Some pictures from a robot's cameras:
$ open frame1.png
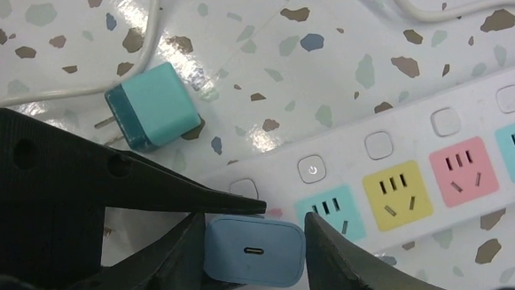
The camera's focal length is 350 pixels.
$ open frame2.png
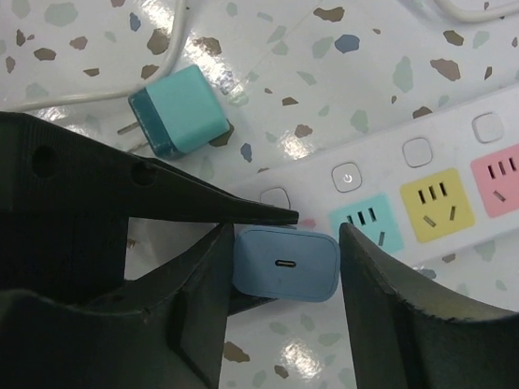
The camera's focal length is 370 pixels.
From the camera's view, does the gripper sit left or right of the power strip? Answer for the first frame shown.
Left
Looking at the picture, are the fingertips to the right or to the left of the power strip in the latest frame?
Left
